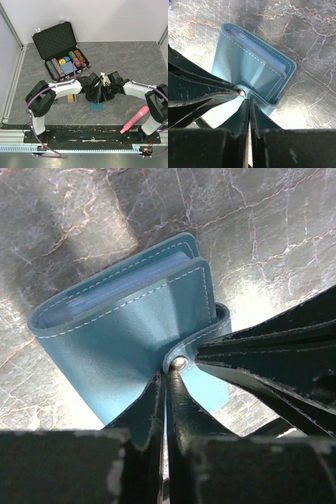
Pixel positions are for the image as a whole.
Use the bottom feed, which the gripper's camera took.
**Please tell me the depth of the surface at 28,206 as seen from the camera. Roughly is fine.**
around 10 centimeters

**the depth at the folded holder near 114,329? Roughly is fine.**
around 12 centimeters

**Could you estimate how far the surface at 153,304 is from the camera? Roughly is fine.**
around 12 centimeters

